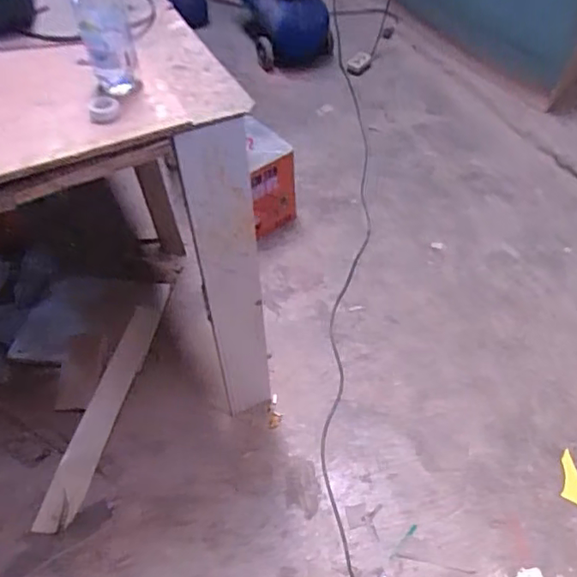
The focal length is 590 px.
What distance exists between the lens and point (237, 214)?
3.582 feet

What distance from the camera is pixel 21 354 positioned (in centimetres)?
168.2

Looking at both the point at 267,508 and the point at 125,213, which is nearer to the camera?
the point at 267,508

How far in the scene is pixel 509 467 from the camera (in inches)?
54.96

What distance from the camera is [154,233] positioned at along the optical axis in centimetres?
202.1

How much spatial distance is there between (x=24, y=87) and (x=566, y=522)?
138.7 centimetres

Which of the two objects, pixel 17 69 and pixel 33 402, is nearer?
pixel 17 69

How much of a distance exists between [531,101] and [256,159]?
1.31 meters

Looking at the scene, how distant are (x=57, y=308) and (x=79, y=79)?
3.076ft

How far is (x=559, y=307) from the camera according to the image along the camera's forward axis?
1746 millimetres

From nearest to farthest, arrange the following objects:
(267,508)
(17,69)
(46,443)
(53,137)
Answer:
(53,137)
(17,69)
(267,508)
(46,443)

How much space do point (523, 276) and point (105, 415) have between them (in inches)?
51.02

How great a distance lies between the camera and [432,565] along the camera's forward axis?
4.100 ft

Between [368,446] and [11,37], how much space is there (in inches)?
43.67

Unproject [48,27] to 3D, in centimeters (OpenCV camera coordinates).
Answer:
(-38.7, -41.6, 110.2)

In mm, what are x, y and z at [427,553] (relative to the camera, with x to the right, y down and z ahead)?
(322, 614, 1269)

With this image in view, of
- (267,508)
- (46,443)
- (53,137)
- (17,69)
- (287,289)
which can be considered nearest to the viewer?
(53,137)

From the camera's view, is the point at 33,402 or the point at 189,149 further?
the point at 33,402

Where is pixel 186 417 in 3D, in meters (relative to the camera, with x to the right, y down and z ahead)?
(-0.261, 0.347, 1.554)

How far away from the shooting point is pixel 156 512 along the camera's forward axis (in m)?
1.37

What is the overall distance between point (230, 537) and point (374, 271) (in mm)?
963

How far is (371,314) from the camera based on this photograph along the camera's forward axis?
5.836 feet

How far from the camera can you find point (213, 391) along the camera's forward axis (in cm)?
159.6
